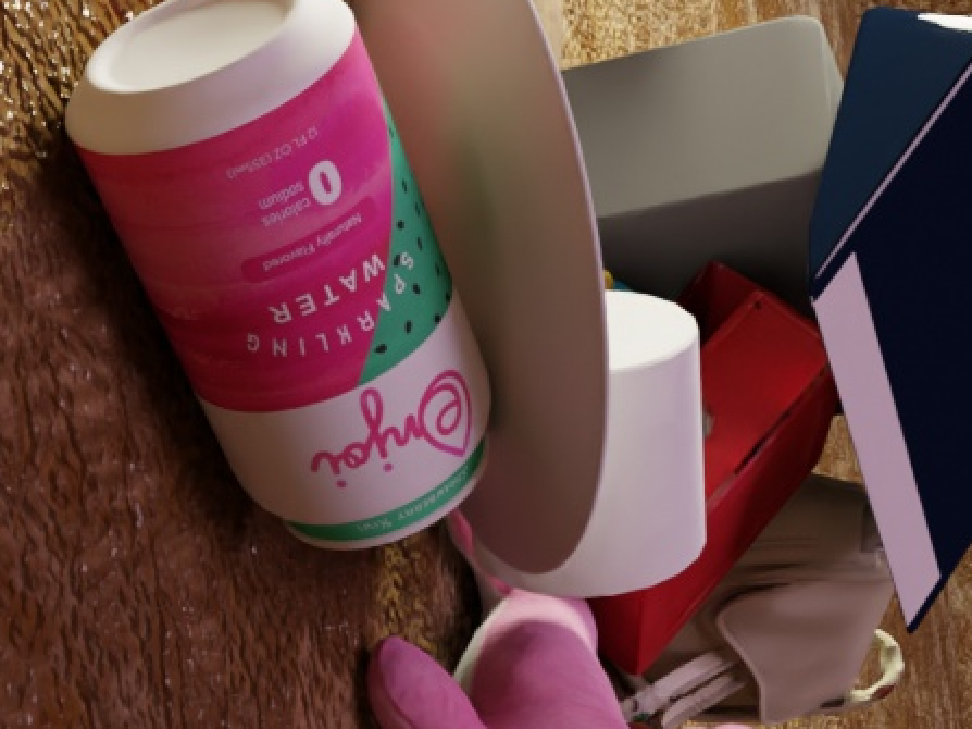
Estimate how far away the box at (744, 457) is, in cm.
91.8
